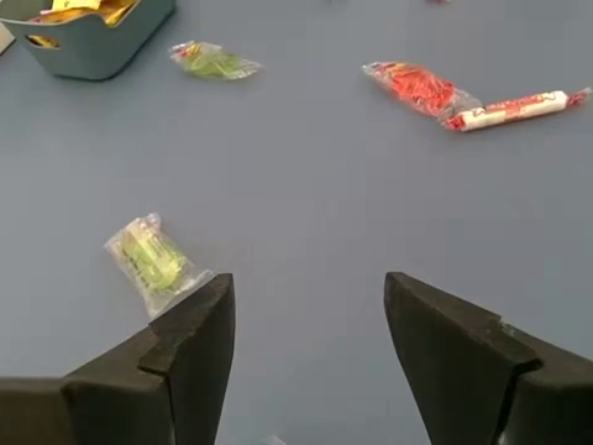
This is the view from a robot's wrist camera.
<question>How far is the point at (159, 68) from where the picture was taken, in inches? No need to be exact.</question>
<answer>~13 in</answer>
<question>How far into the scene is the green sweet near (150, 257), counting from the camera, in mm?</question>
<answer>~215 mm</answer>
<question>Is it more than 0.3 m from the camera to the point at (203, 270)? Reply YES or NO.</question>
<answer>NO</answer>
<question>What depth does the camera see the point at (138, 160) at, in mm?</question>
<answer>~277 mm</answer>
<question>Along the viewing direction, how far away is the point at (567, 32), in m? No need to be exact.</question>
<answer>~0.30 m</answer>
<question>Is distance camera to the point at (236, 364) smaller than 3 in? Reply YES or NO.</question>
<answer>NO</answer>
